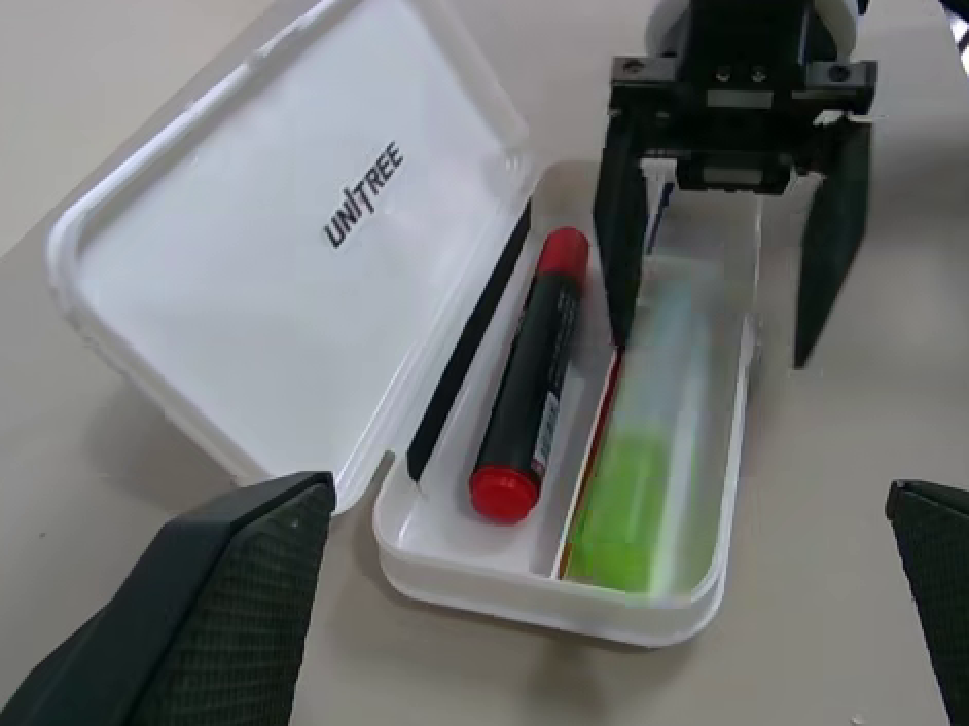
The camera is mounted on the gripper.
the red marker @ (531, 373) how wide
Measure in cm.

Approximately 1.7 centimetres

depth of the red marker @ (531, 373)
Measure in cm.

Approximately 24.4 centimetres

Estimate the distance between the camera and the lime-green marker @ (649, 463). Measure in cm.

Approximately 22.7 centimetres

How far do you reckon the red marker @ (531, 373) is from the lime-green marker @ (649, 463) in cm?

Approximately 4.6 centimetres

